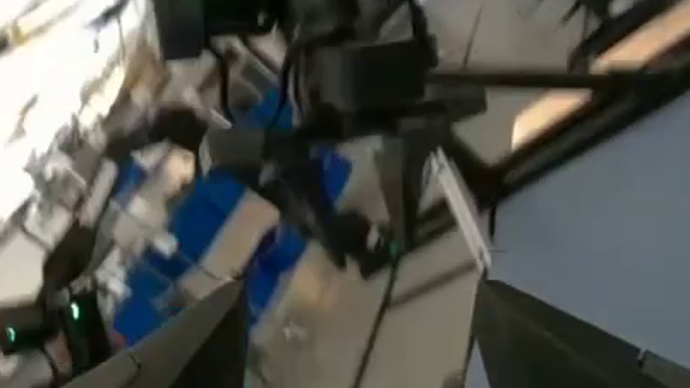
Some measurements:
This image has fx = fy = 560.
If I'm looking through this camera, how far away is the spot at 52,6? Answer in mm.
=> about 3332 mm
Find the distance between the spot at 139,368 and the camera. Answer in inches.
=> about 2.6 in
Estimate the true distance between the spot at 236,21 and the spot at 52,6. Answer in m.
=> about 3.627 m
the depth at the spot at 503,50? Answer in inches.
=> about 141.5 in
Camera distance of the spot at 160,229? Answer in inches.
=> about 121.2 in
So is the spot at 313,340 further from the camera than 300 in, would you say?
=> no
